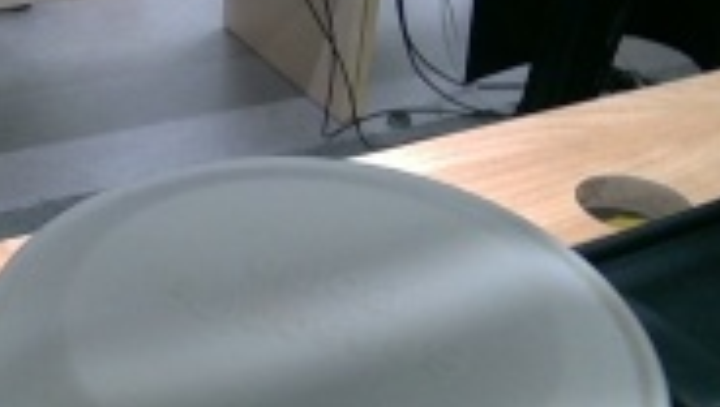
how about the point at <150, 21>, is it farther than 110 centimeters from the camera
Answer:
yes
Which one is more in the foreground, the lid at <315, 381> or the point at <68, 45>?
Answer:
the lid at <315, 381>
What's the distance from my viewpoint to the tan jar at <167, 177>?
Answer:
There isn't a tan jar in this view.
